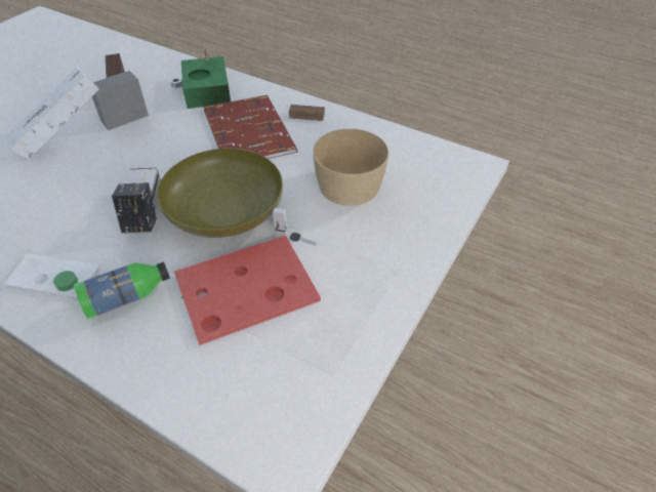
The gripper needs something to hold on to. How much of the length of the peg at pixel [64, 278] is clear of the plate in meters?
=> Roughly 0.011 m.
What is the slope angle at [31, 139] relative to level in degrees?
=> Roughly 90 degrees.
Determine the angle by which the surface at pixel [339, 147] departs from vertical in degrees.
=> Roughly 7 degrees.
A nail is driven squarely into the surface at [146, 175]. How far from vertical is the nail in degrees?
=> Roughly 0 degrees.
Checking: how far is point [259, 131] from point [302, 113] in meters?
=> Roughly 0.112 m.
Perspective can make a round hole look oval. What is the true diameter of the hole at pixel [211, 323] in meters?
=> Roughly 0.031 m.
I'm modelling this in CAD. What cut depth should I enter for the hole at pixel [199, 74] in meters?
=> Roughly 0.008 m.
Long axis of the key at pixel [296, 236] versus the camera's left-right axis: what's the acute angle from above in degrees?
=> Roughly 25 degrees.
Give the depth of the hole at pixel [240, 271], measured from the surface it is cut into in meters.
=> Roughly 0.010 m.
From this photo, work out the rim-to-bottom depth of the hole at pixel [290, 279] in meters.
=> Roughly 0.007 m.
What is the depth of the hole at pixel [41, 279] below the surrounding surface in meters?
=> Roughly 0.008 m.
